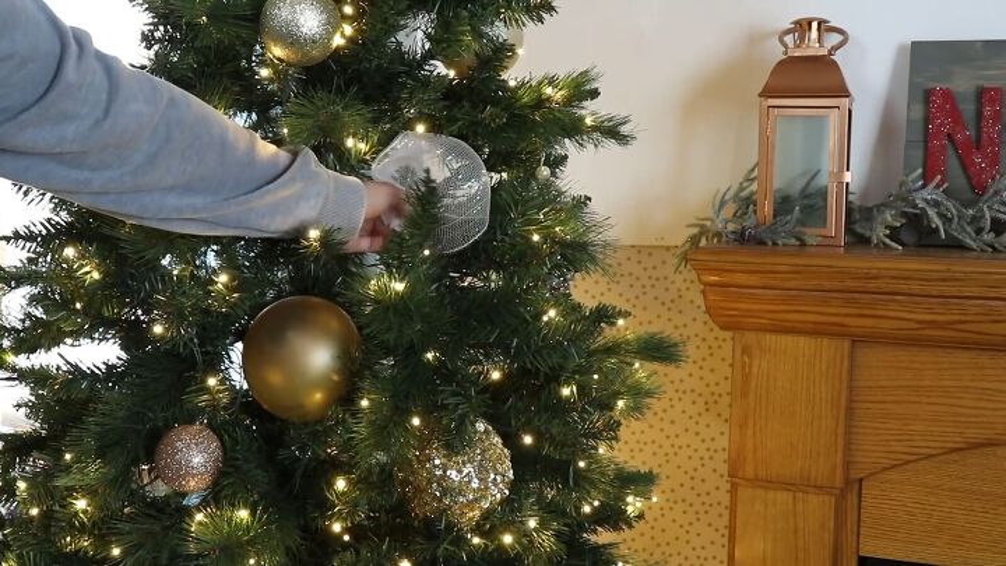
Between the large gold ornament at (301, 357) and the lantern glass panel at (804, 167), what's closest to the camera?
the large gold ornament
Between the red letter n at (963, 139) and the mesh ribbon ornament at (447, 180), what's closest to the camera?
the mesh ribbon ornament
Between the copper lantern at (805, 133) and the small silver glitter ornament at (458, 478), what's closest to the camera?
the small silver glitter ornament
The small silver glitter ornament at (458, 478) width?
13.3 cm
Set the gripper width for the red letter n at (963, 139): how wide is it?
11.7 cm
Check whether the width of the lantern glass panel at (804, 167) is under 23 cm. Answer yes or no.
yes
